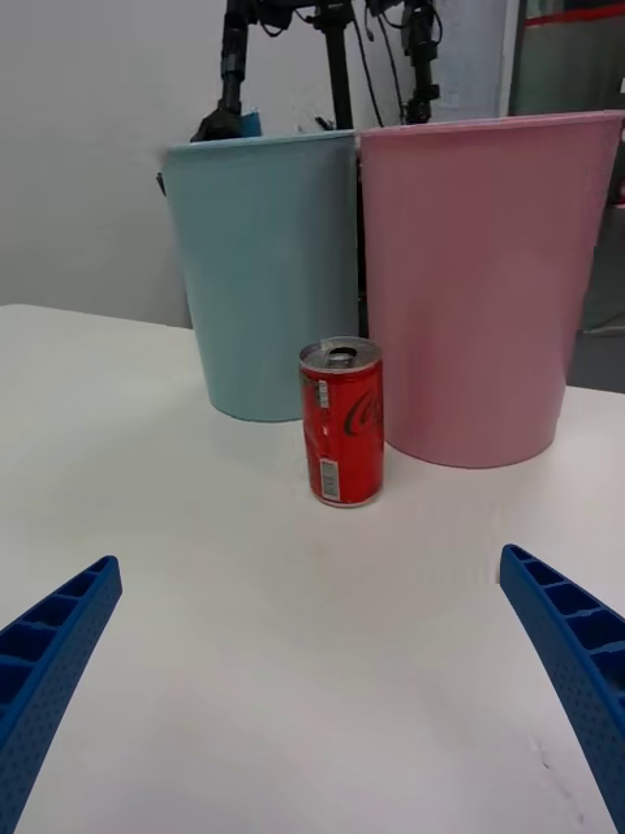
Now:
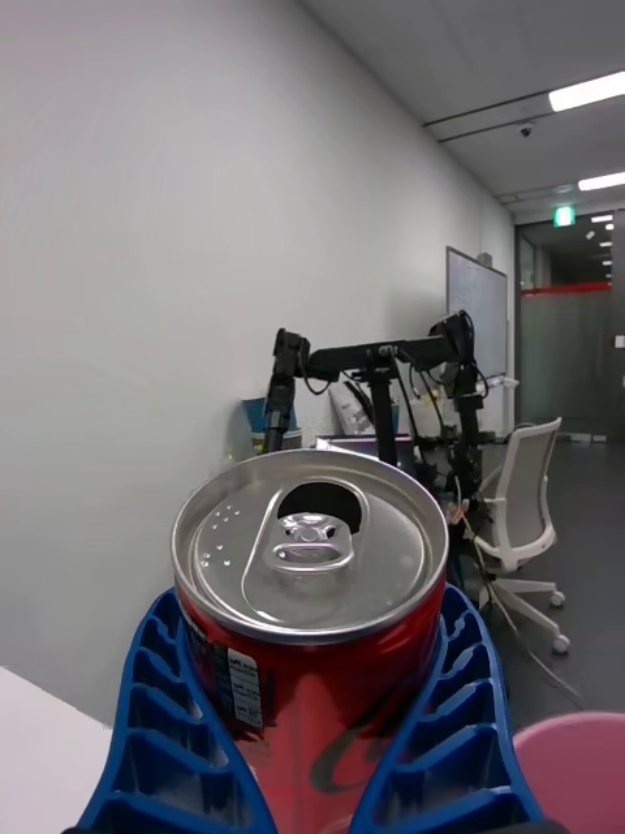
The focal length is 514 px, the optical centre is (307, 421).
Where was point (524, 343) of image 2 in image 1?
[520, 92]
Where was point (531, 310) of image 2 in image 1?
[535, 48]
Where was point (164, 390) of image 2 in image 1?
[123, 103]
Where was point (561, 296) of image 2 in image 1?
[573, 25]
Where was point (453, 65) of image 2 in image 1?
out of view
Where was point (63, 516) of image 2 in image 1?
[42, 231]
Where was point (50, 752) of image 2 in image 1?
[71, 325]
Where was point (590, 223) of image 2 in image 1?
out of view
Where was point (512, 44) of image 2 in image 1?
out of view
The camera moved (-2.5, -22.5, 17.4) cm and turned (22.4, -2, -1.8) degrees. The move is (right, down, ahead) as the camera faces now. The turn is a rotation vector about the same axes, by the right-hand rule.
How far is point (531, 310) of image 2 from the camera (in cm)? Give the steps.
In image 1: (535, 48)
Lens distortion: too large to triangulate
Depth by eye ≈ 659.6 cm
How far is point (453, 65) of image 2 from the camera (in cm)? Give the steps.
In image 1: out of view, so can't triangulate
Depth by eye ≈ 300.2 cm
